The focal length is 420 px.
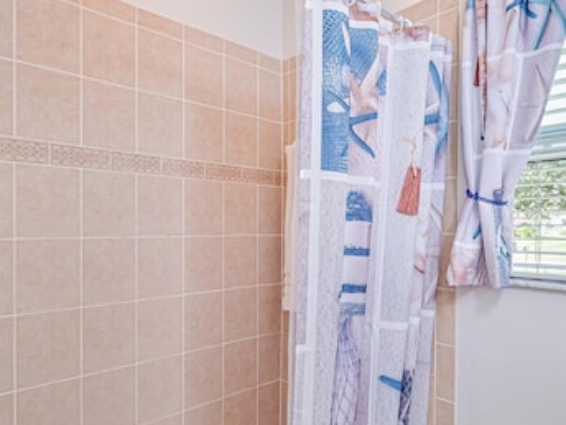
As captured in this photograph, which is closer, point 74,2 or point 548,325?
point 548,325

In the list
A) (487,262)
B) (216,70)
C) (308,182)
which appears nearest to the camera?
(308,182)

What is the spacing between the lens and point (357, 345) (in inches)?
49.8

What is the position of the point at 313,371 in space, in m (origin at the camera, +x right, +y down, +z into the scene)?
(0.09, 0.44, 1.12)

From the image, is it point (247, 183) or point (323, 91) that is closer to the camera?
point (323, 91)

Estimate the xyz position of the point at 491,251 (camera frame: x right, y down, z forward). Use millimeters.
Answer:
(659, 125, 1297)

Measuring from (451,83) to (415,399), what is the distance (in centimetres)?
113

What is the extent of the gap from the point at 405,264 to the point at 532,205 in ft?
1.51

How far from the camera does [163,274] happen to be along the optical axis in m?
1.68

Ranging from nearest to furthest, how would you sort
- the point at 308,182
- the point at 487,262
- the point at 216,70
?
1. the point at 308,182
2. the point at 487,262
3. the point at 216,70

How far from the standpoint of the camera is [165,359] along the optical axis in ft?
5.50

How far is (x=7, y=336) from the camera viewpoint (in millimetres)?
1325

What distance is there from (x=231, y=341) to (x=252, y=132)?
983 millimetres

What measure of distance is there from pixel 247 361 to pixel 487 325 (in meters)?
1.08

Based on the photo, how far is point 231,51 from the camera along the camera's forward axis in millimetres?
1952

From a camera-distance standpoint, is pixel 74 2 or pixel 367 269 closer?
pixel 367 269

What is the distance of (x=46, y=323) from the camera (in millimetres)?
1398

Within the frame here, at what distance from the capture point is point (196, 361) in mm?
1769

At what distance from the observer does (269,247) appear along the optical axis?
6.75 feet

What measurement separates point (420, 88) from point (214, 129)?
907 millimetres

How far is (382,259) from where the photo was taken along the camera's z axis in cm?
129

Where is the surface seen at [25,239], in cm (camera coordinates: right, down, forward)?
(-83, 9, 137)

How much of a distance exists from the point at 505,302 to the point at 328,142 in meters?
0.81
